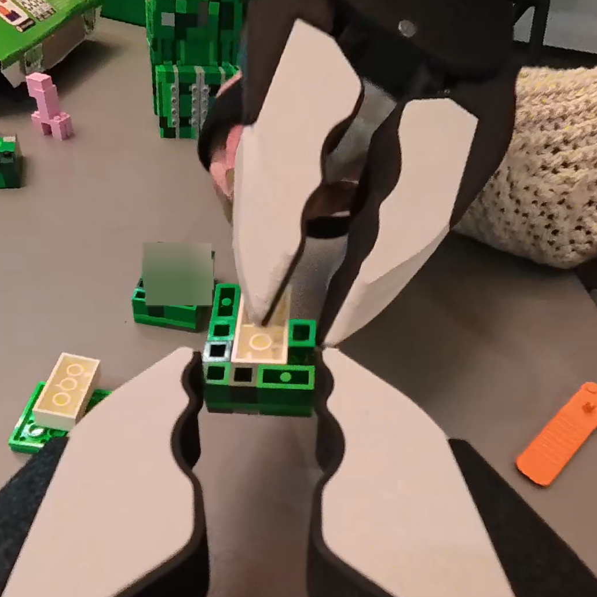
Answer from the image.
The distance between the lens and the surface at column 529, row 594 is 0.062 meters.
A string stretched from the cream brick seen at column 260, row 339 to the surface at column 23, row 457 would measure 0.111 meters.
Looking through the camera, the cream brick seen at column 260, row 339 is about 0.138 meters away.
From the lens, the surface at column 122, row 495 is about 0.072 meters away.
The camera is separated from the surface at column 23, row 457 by 0.164 meters.
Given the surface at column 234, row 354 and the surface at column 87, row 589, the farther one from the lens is the surface at column 234, row 354.
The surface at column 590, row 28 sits 3.740 meters from the camera.
